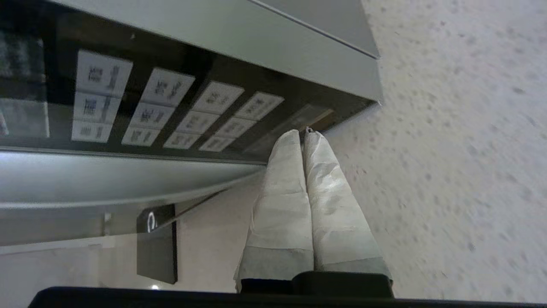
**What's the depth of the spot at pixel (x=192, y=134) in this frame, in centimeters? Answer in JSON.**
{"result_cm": 14.1}

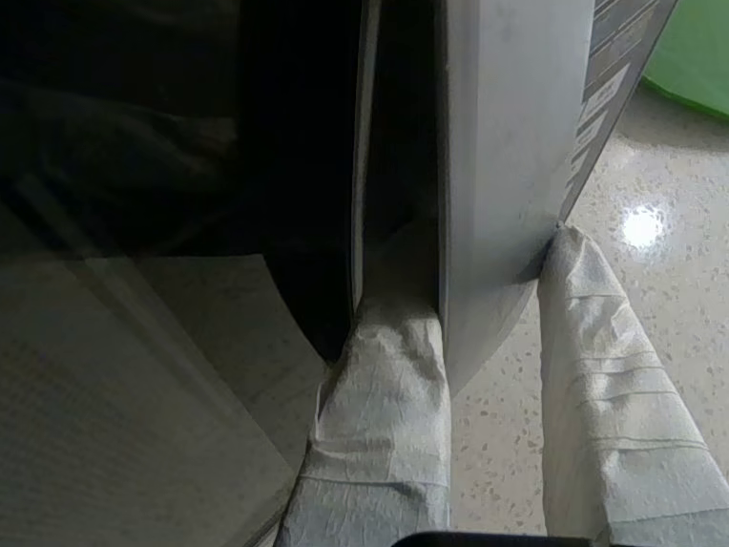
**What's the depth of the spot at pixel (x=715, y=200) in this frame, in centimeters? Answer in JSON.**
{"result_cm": 28.0}

